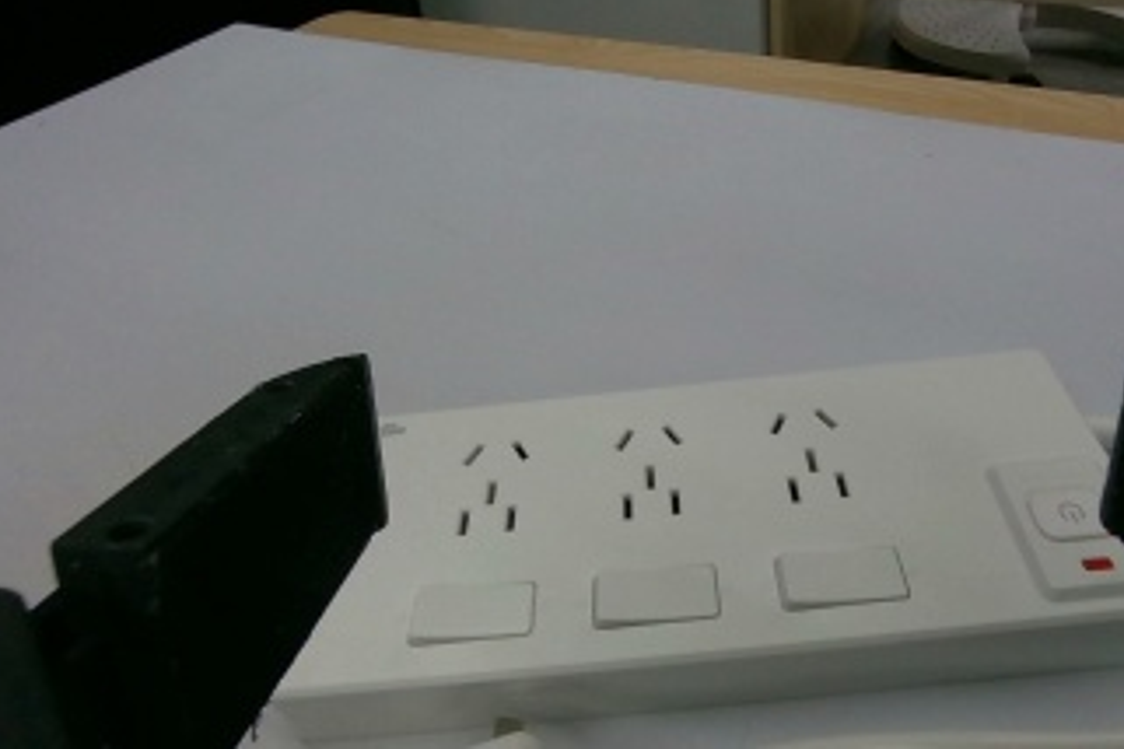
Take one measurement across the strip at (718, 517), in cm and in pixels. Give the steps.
Actual span ≈ 8.5 cm
Edge pixels: (706, 388), (735, 698)
Apparent span = √((735 − 706)² + (698 − 388)²) = 311 px
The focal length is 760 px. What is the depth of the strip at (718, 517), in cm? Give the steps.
Distance = focal length × actual span ÷ apparent span = 760 × 8.5 ÷ 311 = 20.8 cm
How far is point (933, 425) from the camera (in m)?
0.21
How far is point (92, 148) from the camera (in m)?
0.47
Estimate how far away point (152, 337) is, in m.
0.32
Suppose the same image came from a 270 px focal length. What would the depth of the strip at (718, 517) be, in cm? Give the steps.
Distance = focal length × actual span ÷ apparent span = 270 × 8.5 ÷ 311 = 7.4 cm
